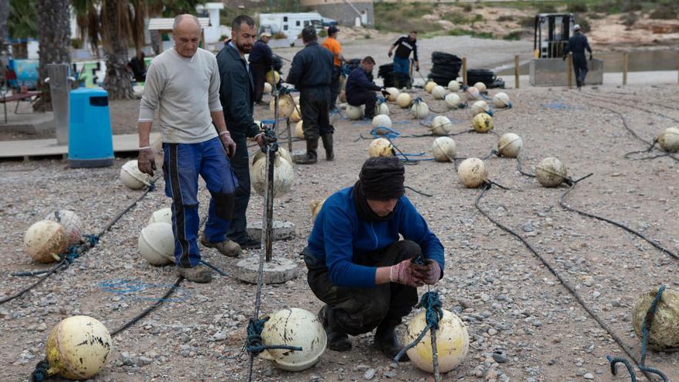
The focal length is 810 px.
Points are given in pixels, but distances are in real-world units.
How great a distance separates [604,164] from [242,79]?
627 cm

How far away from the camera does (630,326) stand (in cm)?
516

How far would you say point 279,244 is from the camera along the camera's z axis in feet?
24.4

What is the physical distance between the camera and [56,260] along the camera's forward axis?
22.6 ft

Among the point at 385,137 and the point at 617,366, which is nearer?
the point at 617,366

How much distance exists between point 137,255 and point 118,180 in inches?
152

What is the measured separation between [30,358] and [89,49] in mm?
48872

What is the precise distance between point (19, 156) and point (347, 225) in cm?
966

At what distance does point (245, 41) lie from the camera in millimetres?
6809

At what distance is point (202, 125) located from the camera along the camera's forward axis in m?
6.20

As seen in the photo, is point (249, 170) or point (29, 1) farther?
point (29, 1)

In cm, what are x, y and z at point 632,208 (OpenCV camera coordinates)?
(306, 19, 841)

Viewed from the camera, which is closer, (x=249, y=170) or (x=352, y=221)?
(x=352, y=221)

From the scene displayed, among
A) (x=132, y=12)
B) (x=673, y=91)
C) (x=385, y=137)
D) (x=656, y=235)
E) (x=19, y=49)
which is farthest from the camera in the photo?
(x=19, y=49)

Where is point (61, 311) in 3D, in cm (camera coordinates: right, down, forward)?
(-198, 86, 575)

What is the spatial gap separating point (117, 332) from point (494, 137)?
10.4 m

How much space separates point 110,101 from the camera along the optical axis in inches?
905

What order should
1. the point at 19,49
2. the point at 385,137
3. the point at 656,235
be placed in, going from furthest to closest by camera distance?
1. the point at 19,49
2. the point at 385,137
3. the point at 656,235

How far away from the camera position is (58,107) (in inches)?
531

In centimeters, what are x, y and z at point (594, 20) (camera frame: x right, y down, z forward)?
(2098, -1401, 6631)

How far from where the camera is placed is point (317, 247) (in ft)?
15.3

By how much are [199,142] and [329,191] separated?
398 cm

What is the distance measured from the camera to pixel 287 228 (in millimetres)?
7633
